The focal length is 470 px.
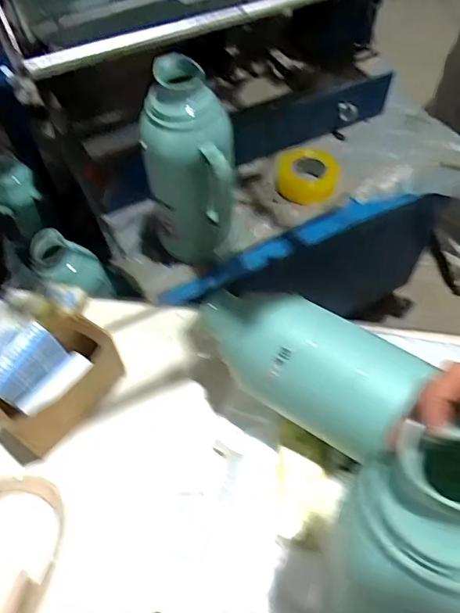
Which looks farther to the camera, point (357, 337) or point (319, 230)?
point (319, 230)

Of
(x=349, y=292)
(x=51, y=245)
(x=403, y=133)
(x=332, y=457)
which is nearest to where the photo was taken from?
(x=332, y=457)

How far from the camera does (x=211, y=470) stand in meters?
0.70

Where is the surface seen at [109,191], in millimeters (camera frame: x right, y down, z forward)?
(-257, -244, 998)

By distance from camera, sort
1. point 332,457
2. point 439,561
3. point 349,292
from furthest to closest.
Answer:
point 349,292 → point 332,457 → point 439,561

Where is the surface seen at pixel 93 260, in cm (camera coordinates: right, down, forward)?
(-29.9, -10.0, 102.9)

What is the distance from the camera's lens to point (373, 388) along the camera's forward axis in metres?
0.57

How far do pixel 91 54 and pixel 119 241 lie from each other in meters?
0.57

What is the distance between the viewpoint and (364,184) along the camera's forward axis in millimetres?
1044

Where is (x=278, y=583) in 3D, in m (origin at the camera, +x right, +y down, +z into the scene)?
(0.056, 0.322, 0.545)

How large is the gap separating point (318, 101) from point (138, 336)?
2.095 feet

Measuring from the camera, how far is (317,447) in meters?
0.65

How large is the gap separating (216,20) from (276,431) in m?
0.53

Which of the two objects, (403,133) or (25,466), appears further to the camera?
(403,133)

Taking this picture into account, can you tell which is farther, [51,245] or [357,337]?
[51,245]

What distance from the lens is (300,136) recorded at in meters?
1.13

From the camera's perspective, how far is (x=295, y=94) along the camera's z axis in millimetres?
985

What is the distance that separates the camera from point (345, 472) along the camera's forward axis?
0.63 m

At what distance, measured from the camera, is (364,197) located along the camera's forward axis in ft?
3.42

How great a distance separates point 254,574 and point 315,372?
249mm

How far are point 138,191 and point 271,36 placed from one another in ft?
1.75

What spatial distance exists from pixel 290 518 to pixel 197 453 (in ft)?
0.60

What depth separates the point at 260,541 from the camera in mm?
580
